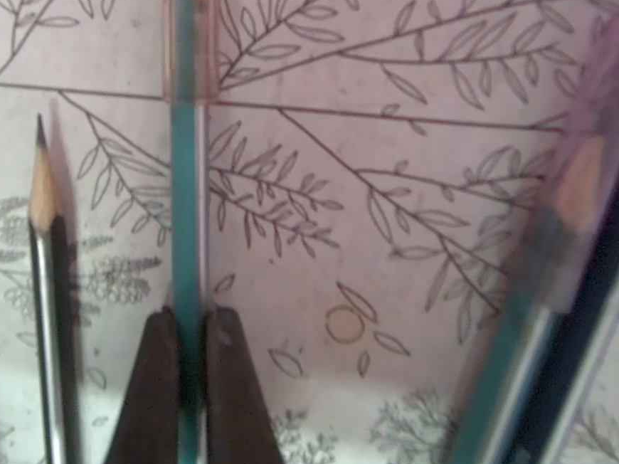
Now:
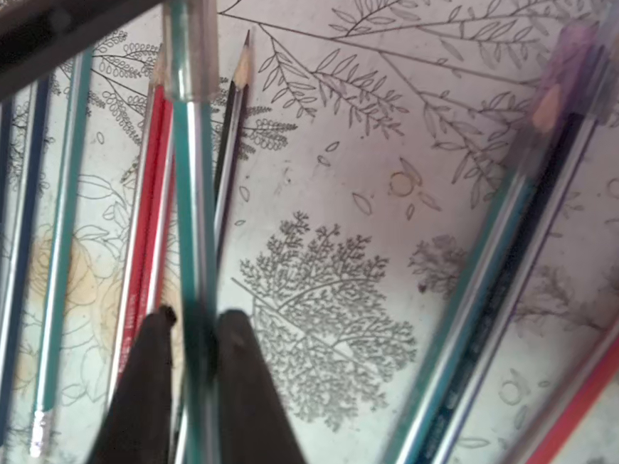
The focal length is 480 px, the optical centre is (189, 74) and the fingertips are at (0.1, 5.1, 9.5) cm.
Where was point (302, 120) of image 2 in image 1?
[167, 248]
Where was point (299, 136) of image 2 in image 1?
[167, 276]
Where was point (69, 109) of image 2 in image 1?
out of view
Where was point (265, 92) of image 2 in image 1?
[97, 212]
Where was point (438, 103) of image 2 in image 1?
[391, 184]
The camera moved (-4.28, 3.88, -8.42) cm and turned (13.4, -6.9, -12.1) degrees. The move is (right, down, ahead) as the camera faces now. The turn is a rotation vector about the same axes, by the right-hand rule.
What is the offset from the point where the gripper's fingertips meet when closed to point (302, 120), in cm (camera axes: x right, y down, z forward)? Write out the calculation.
Same point in image 1: (167, 248)
Lens distortion: small
Without the rotation = (167, 248) rotated by (-13.4, 6.9, 12.1) degrees = (172, 384)
Parallax in y = 384 − 120 = 264 px
Pixels from centre = 384 − 74 = 310 px
Depth = (focal length × move down − pixels from centre × move ahead) ÷ parallax = (480 × 3.88 − 310 × (-8.42)) ÷ 264 = (1862.4 − (-2610.2)) ÷ 264 = 4472.6 ÷ 264 = 16.9 cm
Right of the camera = (x − centre x) × depth ÷ focal length = (302 − 189) × 16.9 ÷ 480 = 4.0 cm
Down from the camera = (y − centre y) × depth ÷ focal length = (120 − 74) × 16.9 ÷ 480 = 1.6 cm
From the fingertips = (right, down, depth) − fingertips = (4.0, 1.6, 16.9) − (0.1, 5.1, 9.5) = (3.9, -3.5, 7.4) cm
If I closed now, would that point be between the fingertips? no
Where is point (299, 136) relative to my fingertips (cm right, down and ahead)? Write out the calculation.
Same point in image 1: (167, 276)
Lens distortion: small
Without the rotation = (167, 276) rotated by (-13.4, 6.9, 12.1) degrees = (165, 419)
Parallax in y = 419 − 136 = 283 px
Pixels from centre = 419 − 74 = 345 px
Depth = (focal length × move down − pixels from centre × move ahead) ÷ parallax = (480 × 3.88 − 345 × (-8.42)) ÷ 283 = (1862.4 − (-2904.9)) ÷ 283 = 4767.3 ÷ 283 = 16.8 cm
Right of the camera = (x − centre x) × depth ÷ focal length = (299 − 189) × 16.8 ÷ 480 = 3.9 cm
Down from the camera = (y − centre y) × depth ÷ focal length = (136 − 74) × 16.8 ÷ 480 = 2.2 cm
From the fingertips = (right, down, depth) − fingertips = (3.9, 2.2, 16.8) − (0.1, 5.1, 9.5) = (3.8, -2.9, 7.3) cm
If I closed now, would that point be between the fingertips? no
